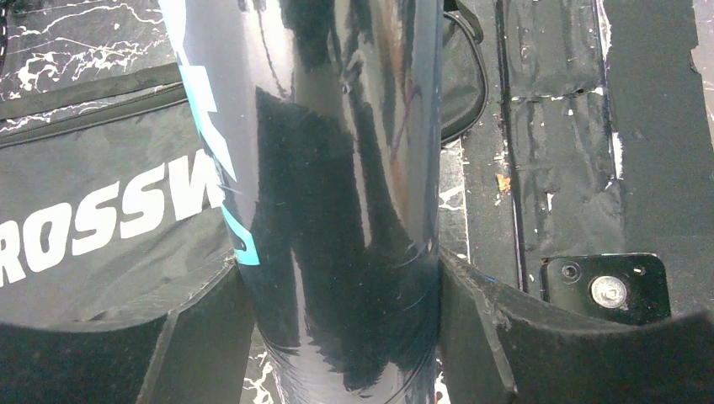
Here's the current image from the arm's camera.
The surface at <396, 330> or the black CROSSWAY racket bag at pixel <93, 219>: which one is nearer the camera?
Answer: surface at <396, 330>
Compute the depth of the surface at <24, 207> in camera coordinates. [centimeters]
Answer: 30.2
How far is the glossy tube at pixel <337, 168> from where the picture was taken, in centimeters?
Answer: 7.5
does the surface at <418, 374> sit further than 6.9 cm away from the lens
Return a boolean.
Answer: True
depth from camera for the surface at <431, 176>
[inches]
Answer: 3.5
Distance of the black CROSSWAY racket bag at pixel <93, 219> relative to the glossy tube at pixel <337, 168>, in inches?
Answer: 11.8
